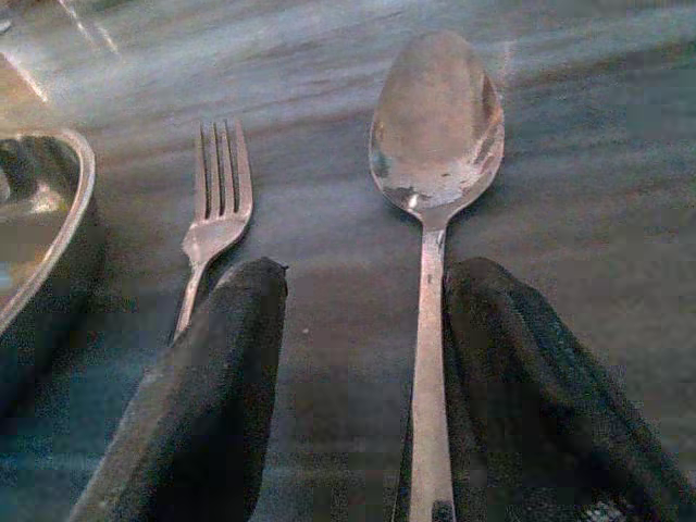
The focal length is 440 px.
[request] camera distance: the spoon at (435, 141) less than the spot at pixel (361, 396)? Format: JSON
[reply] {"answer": false}
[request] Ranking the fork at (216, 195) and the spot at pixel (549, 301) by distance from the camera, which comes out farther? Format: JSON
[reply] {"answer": "fork at (216, 195)"}
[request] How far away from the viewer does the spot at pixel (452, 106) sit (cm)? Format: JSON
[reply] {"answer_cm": 13.9}
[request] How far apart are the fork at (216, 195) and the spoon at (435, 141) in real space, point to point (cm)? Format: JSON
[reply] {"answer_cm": 8.3}
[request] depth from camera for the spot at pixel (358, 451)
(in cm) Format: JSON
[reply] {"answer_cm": 9.2}
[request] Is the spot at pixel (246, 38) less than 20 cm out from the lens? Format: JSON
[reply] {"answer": false}
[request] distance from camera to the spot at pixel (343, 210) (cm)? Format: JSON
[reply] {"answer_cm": 14.1}
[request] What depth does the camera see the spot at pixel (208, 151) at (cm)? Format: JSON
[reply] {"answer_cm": 19.1}
